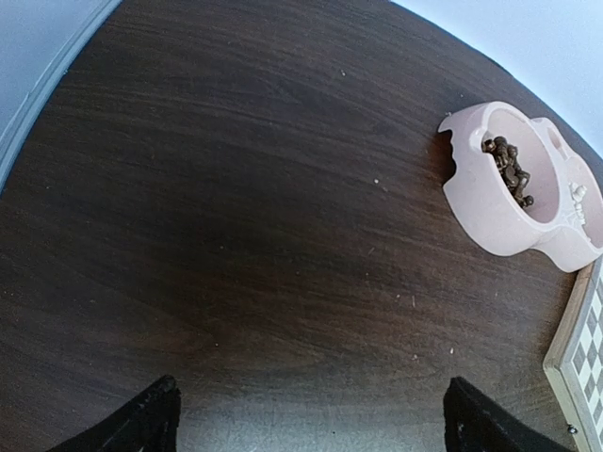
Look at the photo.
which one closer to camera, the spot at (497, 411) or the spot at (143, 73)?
The spot at (497, 411).

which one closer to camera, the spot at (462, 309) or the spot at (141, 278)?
The spot at (141, 278).

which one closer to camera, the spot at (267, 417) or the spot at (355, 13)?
The spot at (267, 417).

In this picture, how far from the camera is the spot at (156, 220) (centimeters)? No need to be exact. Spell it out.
Nineteen centimetres.

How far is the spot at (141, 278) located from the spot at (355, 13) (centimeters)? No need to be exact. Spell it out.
Thirty-four centimetres.

